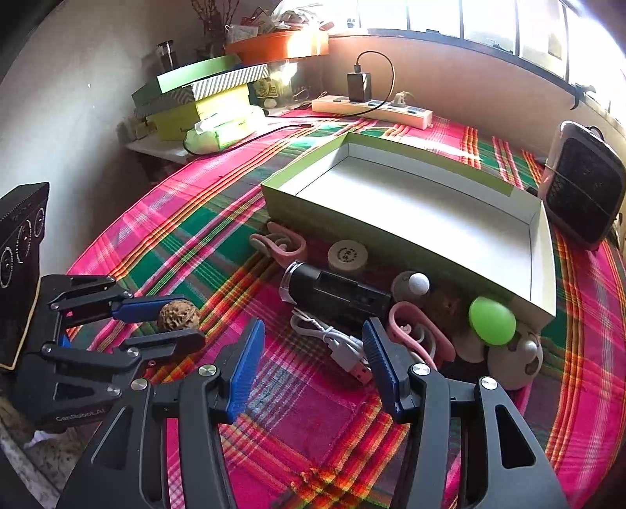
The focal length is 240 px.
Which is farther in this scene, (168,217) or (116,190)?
(116,190)

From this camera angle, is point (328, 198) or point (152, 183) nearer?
point (328, 198)

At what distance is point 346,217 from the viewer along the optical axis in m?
0.156

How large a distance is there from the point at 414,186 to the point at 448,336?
16.9 centimetres

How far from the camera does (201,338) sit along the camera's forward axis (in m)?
0.132

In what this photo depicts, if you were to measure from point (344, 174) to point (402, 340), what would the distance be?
19.5 centimetres

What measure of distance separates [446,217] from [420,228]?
0.115 feet

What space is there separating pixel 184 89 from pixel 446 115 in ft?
1.916

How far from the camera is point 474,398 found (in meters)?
0.059

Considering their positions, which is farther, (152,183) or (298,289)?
(152,183)

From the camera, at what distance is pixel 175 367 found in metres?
0.133

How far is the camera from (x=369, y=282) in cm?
15.9

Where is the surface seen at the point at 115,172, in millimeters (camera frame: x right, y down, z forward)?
(-850, -392, 731)

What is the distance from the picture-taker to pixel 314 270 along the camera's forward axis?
0.147 metres

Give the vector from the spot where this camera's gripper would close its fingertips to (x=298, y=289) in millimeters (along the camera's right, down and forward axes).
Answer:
(-9, -21, 14)

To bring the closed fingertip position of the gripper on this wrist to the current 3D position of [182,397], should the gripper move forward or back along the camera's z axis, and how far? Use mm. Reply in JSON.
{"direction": "back", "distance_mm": 68}

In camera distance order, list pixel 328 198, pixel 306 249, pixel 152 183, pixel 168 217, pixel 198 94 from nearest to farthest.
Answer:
pixel 306 249 < pixel 328 198 < pixel 168 217 < pixel 198 94 < pixel 152 183

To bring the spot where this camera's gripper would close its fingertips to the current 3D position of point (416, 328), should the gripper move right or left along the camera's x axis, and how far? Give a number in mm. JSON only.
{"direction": "right", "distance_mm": 59}

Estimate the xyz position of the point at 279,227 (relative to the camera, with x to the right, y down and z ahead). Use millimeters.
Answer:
(-24, -27, 183)

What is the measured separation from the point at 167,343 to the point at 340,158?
0.853 feet

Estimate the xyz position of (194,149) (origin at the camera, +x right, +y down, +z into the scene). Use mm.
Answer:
(-202, -195, 348)

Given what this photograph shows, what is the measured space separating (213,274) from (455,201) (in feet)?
0.782

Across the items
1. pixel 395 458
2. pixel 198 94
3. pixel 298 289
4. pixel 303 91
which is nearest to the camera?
pixel 395 458

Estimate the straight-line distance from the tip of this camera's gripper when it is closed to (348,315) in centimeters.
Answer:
2.1

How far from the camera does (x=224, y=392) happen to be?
0.228 ft

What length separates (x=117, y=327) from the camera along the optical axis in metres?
0.156

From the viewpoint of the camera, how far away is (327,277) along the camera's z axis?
14.3cm
